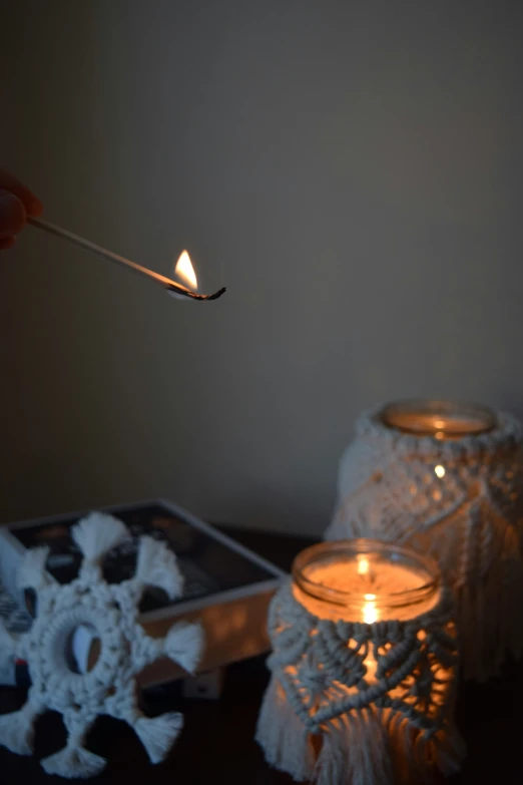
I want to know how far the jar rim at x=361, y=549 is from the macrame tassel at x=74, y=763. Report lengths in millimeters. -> ~156 mm.
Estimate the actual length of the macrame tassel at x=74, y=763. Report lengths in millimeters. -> ~26 mm.
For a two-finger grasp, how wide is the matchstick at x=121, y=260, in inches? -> ~0.1 in.
